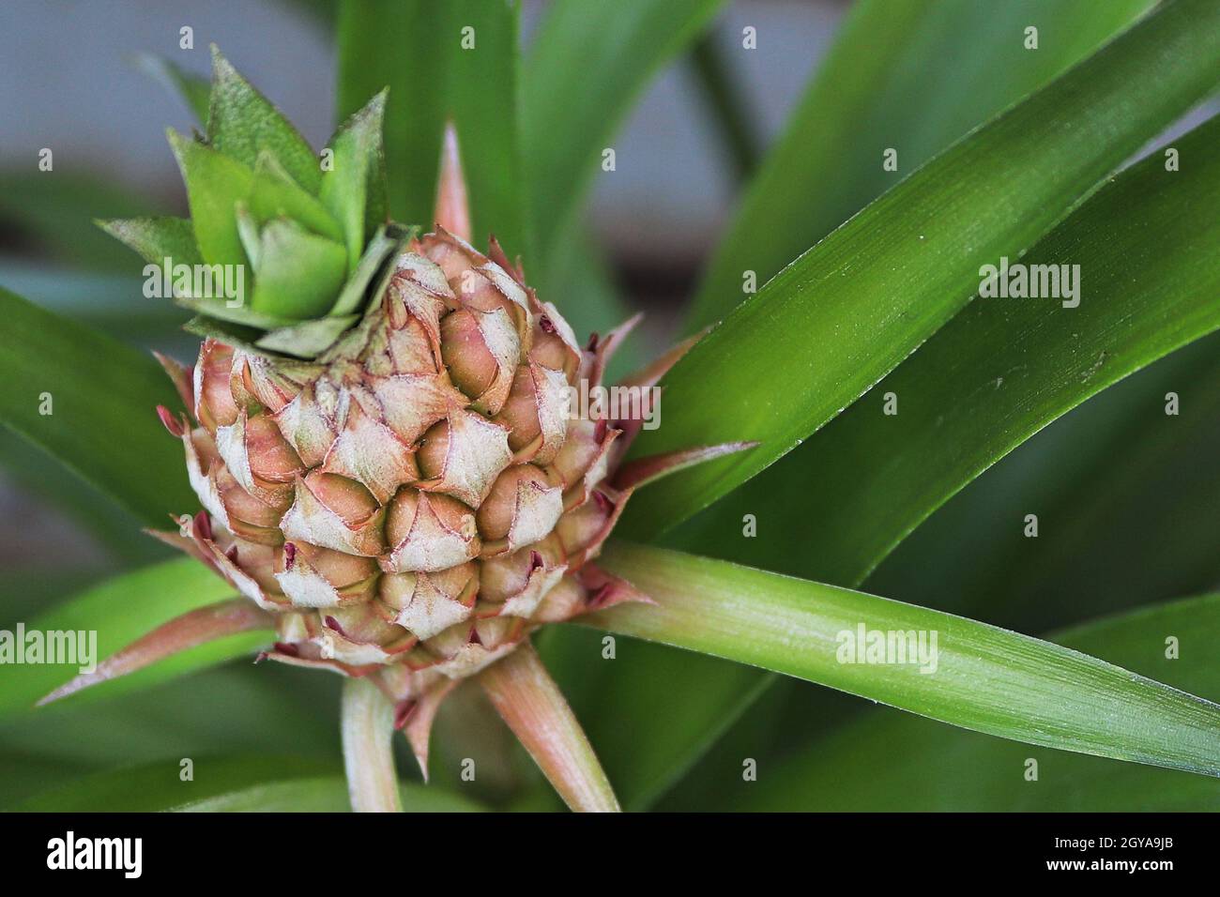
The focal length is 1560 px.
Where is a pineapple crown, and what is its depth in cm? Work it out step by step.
Position in the image: (273, 223)
Edge pixels: (212, 45), (276, 356)
Apparent size = √((276 - 212)² + (356 - 45)²) = 318 px
Real size ≈ 5.1 cm
Depth = focal length × real size / apparent size = 1560 × 5.1 / 318 = 25.0 cm
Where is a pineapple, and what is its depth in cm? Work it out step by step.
Position in the image: (378, 415)
Edge pixels: (214, 49), (537, 751)
Apparent size = √((537 - 214)² + (751 - 49)²) = 773 px
Real size ≈ 12.8 cm
Depth = focal length × real size / apparent size = 1560 × 12.8 / 773 = 25.8 cm
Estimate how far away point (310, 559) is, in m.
0.260
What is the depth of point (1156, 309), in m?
0.267
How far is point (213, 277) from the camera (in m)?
0.250
